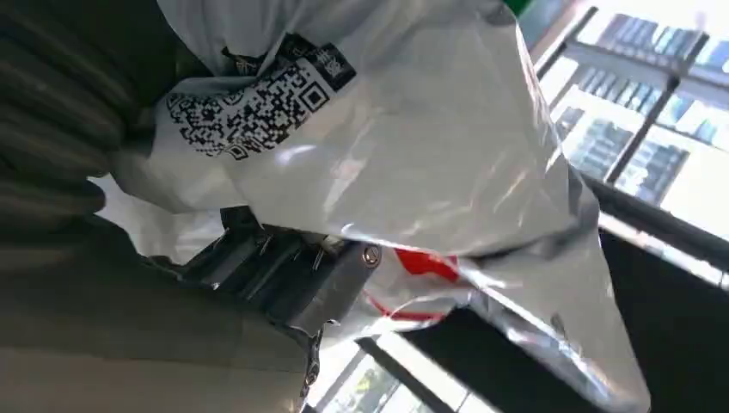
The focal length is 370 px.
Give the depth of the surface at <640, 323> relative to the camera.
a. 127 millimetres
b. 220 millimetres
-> b. 220 millimetres
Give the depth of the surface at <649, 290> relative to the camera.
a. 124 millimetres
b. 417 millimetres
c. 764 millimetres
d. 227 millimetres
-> d. 227 millimetres
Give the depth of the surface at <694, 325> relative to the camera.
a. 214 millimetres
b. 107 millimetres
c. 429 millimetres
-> a. 214 millimetres
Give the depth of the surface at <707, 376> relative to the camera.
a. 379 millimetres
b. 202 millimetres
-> b. 202 millimetres
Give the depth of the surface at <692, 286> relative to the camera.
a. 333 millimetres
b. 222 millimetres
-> b. 222 millimetres
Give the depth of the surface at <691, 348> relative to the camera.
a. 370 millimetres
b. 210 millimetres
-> b. 210 millimetres
